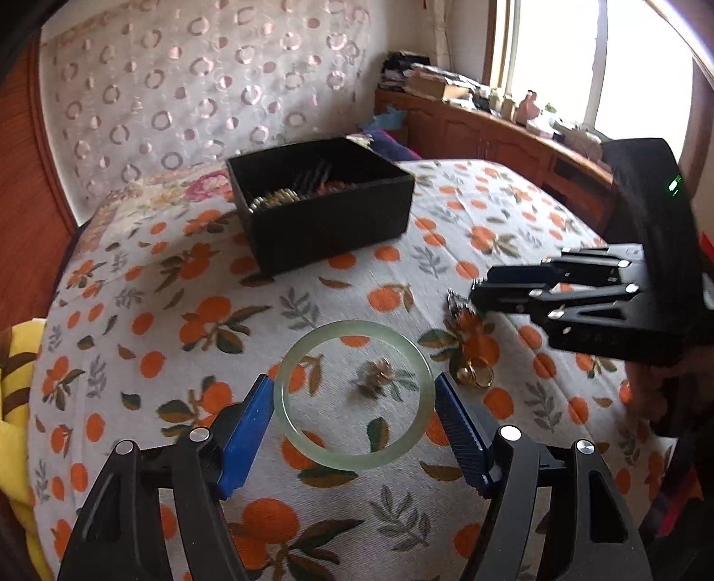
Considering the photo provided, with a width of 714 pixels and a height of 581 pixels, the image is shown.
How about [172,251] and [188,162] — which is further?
[188,162]

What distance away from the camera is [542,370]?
6.03 inches

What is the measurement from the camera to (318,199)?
0.569ft

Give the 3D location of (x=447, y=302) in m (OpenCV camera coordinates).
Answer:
(0.064, 0.008, 0.191)

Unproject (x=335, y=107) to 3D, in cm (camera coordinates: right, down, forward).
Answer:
(-15.7, -139.2, 180.0)

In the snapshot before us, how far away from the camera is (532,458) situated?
0.055 meters

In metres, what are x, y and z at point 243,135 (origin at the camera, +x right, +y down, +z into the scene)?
(-0.807, -1.123, 1.673)

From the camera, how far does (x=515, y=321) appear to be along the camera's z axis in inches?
7.11

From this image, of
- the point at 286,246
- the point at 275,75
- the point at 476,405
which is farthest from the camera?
the point at 275,75

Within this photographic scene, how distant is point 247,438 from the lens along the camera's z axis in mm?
79

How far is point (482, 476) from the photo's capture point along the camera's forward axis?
2.32 inches

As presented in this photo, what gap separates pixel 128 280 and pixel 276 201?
157mm

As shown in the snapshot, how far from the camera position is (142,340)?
0.155m

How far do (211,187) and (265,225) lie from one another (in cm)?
97.1

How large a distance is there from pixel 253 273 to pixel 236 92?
6.432ft

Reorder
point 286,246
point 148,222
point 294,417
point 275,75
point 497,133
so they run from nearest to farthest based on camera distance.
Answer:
point 294,417, point 286,246, point 148,222, point 497,133, point 275,75

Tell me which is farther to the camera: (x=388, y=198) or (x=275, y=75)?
(x=275, y=75)

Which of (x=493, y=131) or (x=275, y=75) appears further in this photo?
(x=275, y=75)

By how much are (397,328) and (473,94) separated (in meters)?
1.959

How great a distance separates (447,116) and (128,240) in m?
1.733

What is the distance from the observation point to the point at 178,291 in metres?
0.188

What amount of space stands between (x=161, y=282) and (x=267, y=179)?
0.473 feet

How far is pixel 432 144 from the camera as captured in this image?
1612 millimetres
